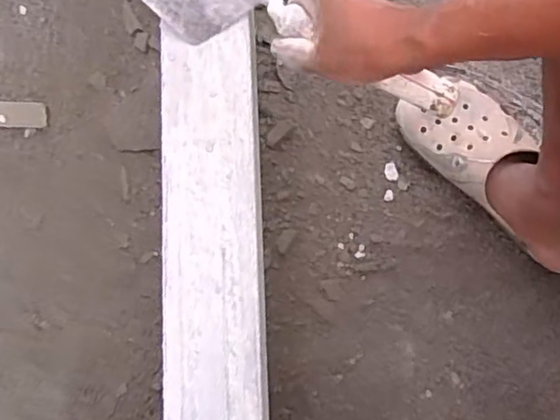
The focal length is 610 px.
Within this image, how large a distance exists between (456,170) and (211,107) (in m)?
0.29

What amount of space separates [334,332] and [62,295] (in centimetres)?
31.9

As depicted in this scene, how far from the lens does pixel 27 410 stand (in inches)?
29.07

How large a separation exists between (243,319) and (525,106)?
0.45 metres

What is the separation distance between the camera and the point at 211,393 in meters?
0.51

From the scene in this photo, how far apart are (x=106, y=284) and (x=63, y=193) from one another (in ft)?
0.39

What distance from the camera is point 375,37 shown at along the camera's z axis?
433 millimetres

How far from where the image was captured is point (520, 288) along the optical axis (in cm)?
69.6

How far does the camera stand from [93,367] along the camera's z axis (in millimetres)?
745

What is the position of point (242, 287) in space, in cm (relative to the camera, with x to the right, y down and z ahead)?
(-2.7, 6.2, 51.0)

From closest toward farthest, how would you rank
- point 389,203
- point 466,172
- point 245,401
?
point 245,401, point 466,172, point 389,203

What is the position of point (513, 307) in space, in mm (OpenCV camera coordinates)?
(279, 117, 695)

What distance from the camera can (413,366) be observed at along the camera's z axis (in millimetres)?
703

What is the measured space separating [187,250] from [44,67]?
0.41 m

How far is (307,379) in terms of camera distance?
706 mm

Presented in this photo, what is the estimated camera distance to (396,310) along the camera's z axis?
2.331 feet

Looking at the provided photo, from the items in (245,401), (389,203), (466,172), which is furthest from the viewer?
(389,203)

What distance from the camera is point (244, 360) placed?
1.653 ft

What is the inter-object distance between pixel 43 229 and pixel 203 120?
33.1cm

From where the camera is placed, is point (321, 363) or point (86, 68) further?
point (86, 68)

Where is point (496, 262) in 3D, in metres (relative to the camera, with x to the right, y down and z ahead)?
(0.262, 0.064, 0.704)

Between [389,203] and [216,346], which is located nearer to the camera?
[216,346]

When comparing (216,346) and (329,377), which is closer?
(216,346)
